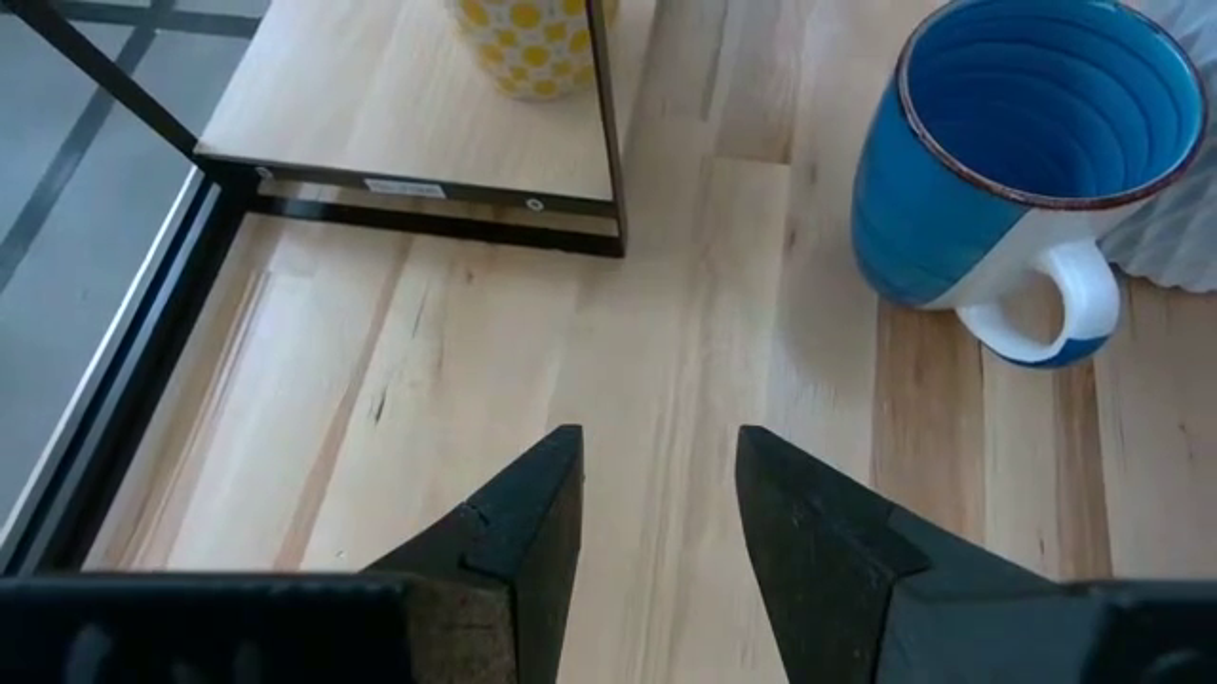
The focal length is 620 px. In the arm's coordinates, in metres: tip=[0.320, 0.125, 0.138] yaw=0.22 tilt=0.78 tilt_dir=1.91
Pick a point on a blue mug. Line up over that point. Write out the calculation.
Blue mug: at (1029, 171)
Going straight down, the gripper lands at: (683, 547)
Error right in the image ≈ 0.143 m
Error up in the image ≈ 0.134 m
Image right, in the arm's axes = (cos(yaw), sin(yaw)) = (cos(0.22), sin(0.22)) = (0.976, 0.218)
Image up, in the arm's axes = (-sin(yaw), cos(yaw)) = (-0.218, 0.976)
Move = error right × image right + error up × image up = 0.143 × (0.976, 0.218) + 0.134 × (-0.218, 0.976) = (0.110, 0.162) m
Goal = tip + move = (0.320, 0.125) + (0.110, 0.162) = (0.430, 0.287) m
Distance to move = √(0.110² + 0.162²) = 0.196 m
Lined up already (within 0.02 m)? 0.196 ≥ 0.02, so no
